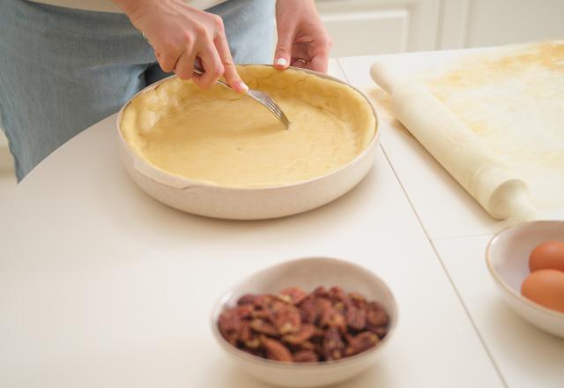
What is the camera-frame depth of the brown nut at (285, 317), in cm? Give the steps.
Edge pixels: (283, 302), (283, 334)
True span across the line of sight ≈ 3.0 cm
Span in pixels = 334 - 302 = 32 px
Focal length ≈ 630 px
Distance from the camera = focal length · true span / span in pixels = 630 · 3.0 / 32 = 59.1 cm
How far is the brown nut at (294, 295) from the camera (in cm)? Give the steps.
Edge pixels: (282, 290), (304, 299)
True span across the line of sight ≈ 2.4 cm
Span in pixels = √((304 - 282)² + (299 - 290)²) = 24 px
Distance from the camera = focal length · true span / span in pixels = 630 · 2.4 / 24 = 63.0 cm
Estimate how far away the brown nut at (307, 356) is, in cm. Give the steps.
Edge pixels: (293, 356), (318, 356)
True span across the line of sight ≈ 2.3 cm
Span in pixels = 318 - 293 = 25 px
Distance from the camera = focal length · true span / span in pixels = 630 · 2.3 / 25 = 58.0 cm
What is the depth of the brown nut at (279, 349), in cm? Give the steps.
Edge pixels: (262, 337), (293, 361)
True span across the line of sight ≈ 3.6 cm
Span in pixels = √((293 - 262)² + (361 - 337)²) = 39 px
Distance from the camera = focal length · true span / span in pixels = 630 · 3.6 / 39 = 58.2 cm
